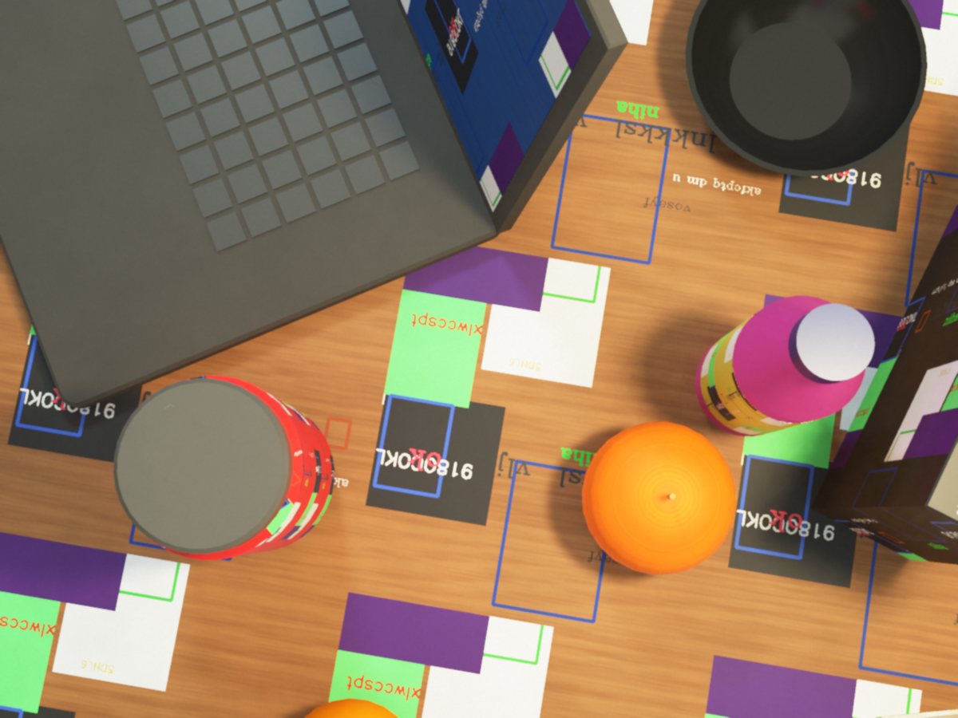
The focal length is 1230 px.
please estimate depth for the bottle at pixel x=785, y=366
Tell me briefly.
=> 50 centimeters.
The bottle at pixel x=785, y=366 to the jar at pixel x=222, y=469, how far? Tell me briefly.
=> Somewhere around 23 centimeters.
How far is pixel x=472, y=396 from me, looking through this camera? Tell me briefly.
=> Roughly 63 centimeters.
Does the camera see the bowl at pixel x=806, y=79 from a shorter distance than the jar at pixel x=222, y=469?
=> nope
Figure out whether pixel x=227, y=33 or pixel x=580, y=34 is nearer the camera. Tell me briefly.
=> Pixel x=580, y=34 is closest.
